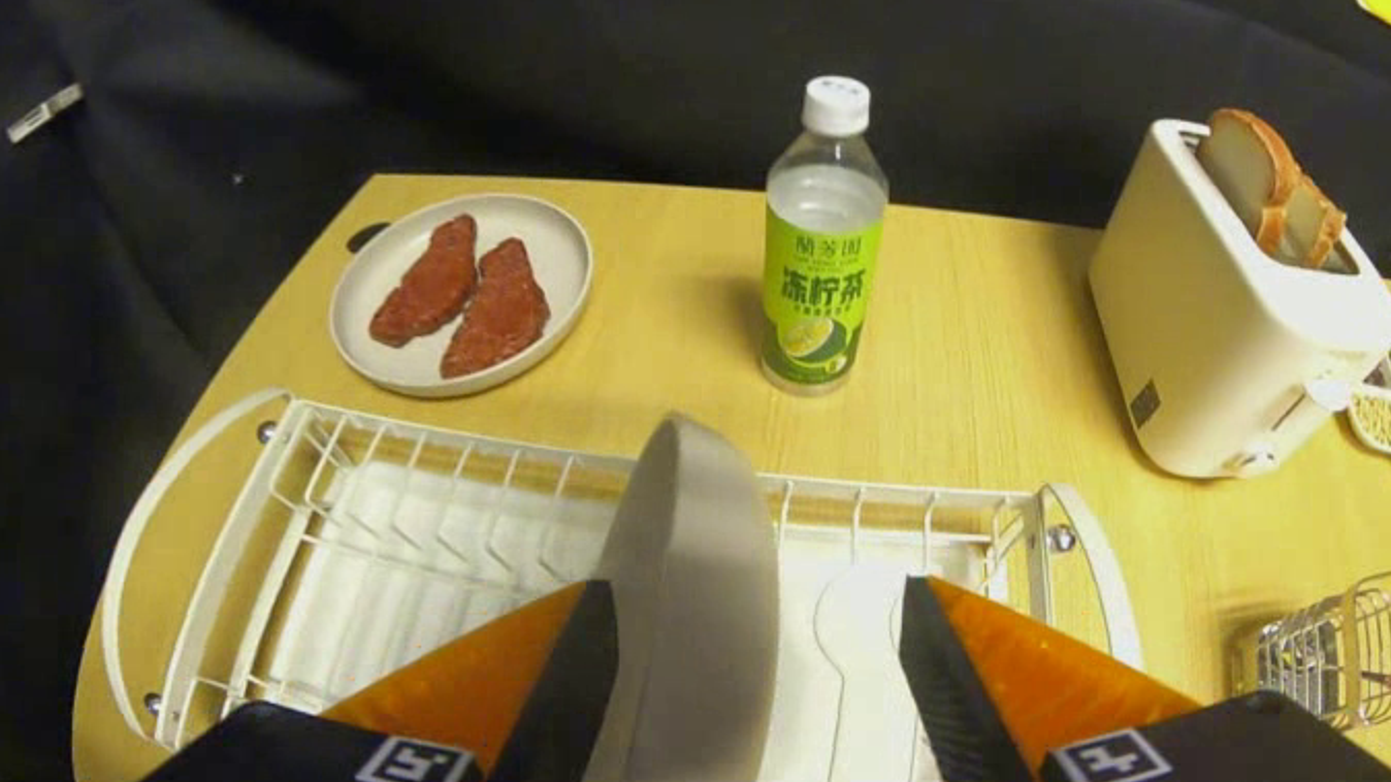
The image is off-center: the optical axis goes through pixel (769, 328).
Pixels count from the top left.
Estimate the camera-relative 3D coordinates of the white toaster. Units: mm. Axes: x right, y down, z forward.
240, -3, 304

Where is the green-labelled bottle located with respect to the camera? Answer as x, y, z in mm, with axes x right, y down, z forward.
27, -42, 318

